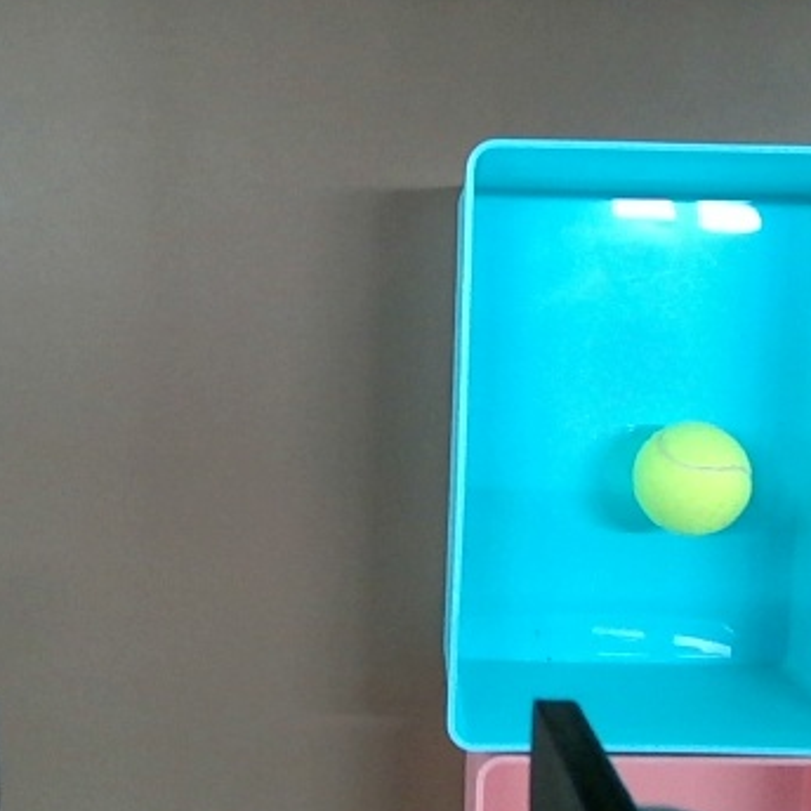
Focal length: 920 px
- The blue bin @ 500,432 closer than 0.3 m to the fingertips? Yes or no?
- no
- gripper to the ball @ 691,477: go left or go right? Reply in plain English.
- For alignment with the ball @ 691,477, the direction of travel is right.
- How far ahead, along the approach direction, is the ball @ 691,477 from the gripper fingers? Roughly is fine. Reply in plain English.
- The along-axis distance from the fingertips to the ball @ 691,477 works out to 35 cm.
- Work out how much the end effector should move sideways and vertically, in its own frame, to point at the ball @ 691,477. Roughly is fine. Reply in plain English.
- The alignment correction needed for the ball @ 691,477 in the gripper's own frame is 22 cm right and 3 cm down.
